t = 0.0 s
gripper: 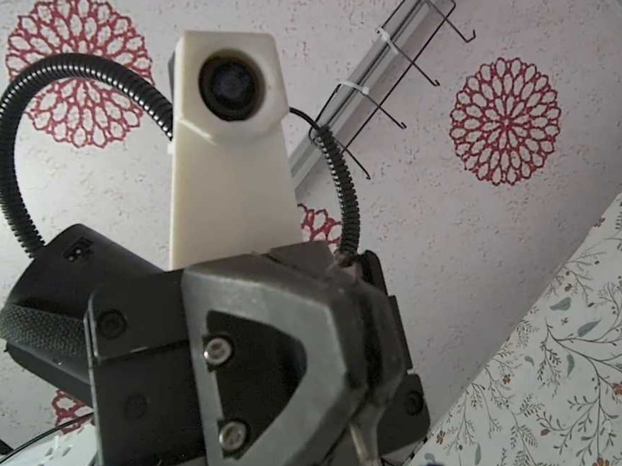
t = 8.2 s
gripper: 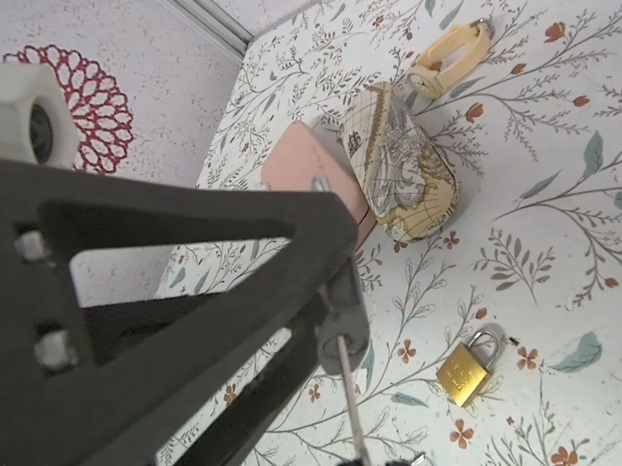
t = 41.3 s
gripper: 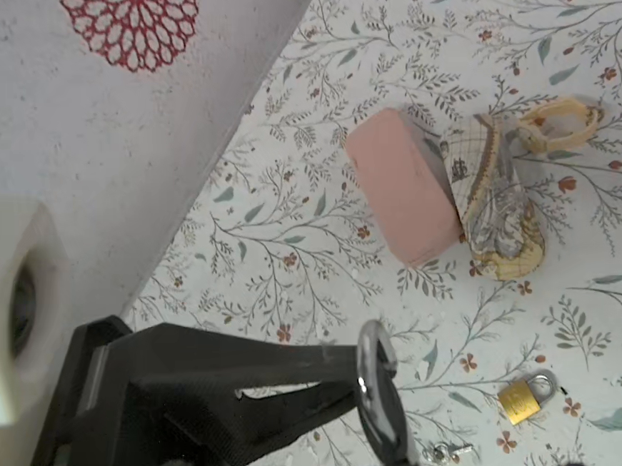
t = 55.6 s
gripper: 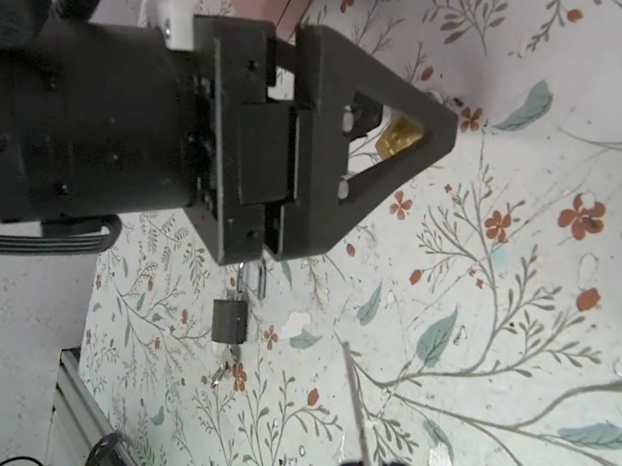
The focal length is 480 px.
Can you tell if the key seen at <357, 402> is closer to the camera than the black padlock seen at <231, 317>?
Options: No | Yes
Yes
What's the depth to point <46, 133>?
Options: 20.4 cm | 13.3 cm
13.3 cm
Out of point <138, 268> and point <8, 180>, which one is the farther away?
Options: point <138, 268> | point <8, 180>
point <138, 268>
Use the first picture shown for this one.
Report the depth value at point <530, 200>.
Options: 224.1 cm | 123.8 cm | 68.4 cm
68.4 cm
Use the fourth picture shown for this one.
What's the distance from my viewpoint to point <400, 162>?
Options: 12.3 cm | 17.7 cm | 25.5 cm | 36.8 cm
17.7 cm
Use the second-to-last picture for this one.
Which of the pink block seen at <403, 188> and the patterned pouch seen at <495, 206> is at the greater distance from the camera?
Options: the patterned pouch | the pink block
the pink block
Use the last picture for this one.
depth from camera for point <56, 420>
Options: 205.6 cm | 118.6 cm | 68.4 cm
68.4 cm
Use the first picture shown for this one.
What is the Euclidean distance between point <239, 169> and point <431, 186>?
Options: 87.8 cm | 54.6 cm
54.6 cm
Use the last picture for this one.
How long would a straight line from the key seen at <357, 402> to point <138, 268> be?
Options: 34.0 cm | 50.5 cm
34.0 cm
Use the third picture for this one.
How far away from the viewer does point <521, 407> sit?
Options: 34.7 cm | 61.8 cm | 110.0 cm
34.7 cm
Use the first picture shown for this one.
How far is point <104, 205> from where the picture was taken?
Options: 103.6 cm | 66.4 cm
66.4 cm
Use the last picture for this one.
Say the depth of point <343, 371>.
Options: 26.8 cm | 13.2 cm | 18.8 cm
26.8 cm
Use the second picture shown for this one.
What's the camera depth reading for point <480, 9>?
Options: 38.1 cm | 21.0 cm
38.1 cm
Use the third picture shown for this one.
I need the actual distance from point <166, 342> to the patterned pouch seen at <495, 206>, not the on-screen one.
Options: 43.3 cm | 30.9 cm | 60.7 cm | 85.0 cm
30.9 cm
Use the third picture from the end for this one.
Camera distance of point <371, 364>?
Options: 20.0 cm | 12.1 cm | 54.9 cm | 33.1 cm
33.1 cm
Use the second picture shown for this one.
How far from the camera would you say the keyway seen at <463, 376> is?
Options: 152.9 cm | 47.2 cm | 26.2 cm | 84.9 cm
26.2 cm
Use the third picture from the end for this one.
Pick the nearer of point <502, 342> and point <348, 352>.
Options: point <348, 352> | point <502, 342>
point <348, 352>
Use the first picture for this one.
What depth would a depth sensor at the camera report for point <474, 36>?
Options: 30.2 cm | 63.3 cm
63.3 cm
